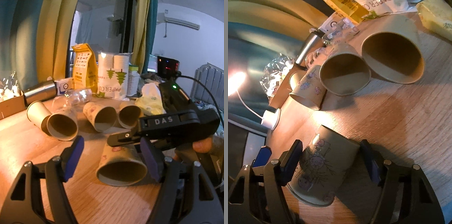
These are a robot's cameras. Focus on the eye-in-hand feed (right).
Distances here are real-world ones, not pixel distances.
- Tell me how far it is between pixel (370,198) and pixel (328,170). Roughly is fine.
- 6 cm
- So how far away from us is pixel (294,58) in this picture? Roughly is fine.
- 43 cm
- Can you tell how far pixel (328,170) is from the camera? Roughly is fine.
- 9 cm
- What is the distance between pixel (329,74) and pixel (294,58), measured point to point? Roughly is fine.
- 39 cm
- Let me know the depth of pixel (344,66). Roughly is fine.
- 18 cm
